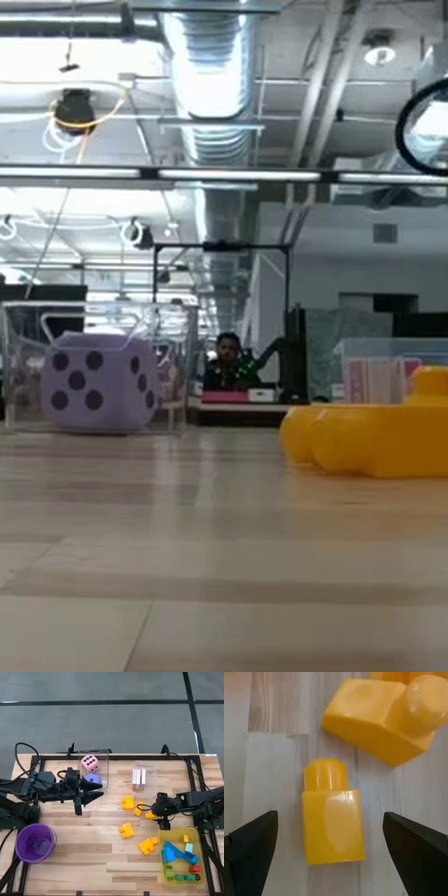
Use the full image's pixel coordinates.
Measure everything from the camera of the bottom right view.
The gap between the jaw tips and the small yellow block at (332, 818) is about 0.2 cm.
